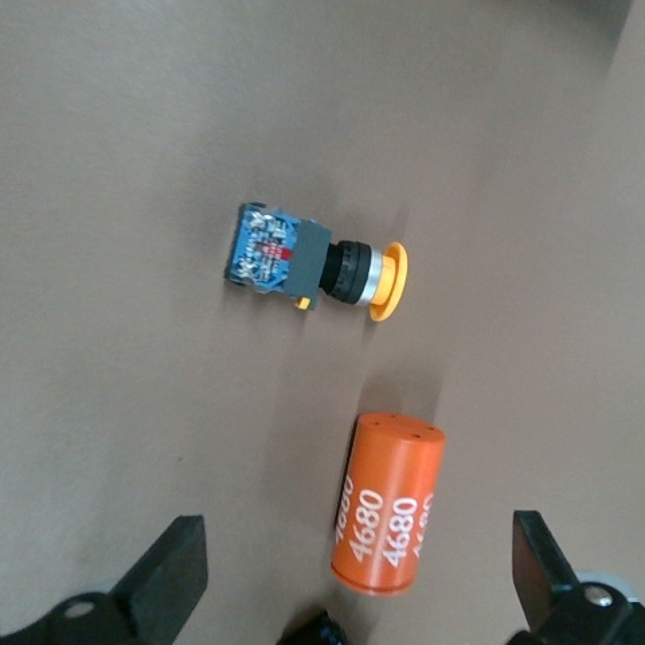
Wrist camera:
L/R offset from the fingertips to the orange cylinder near <395, 460> (metres; positive means right) = +0.010
the orange cylinder near <395, 460> forward offset from fingertips along the gripper's axis (metres) = 0.084
